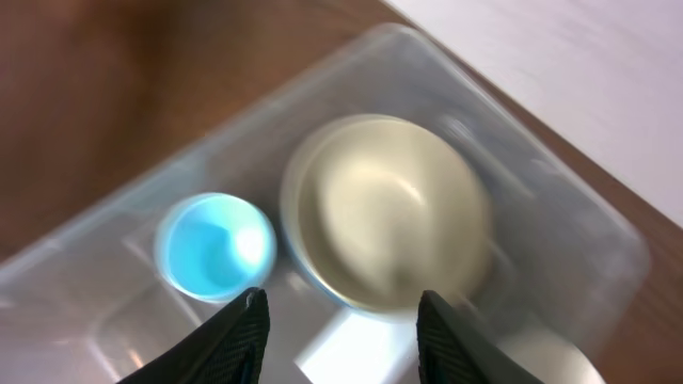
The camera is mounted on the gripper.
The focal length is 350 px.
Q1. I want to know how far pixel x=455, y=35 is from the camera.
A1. It's roughly 18.9 in from the lens.

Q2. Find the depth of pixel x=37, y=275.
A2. Maybe 12.1 in.

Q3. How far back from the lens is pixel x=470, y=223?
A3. Approximately 11.8 in.

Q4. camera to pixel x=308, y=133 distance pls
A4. The depth is 16.2 in.

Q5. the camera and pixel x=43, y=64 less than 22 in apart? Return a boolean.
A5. True

